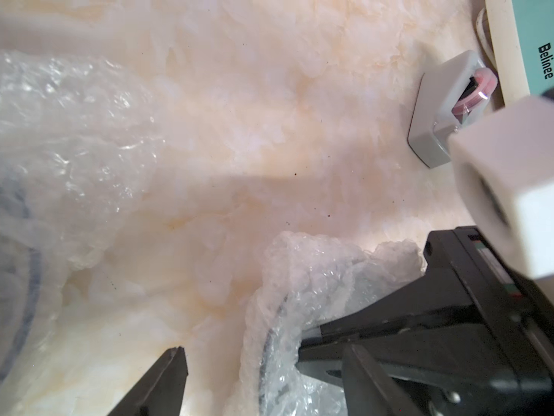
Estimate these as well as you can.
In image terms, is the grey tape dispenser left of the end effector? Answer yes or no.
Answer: No
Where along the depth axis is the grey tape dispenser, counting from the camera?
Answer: 10.4 inches
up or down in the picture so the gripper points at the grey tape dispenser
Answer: Up
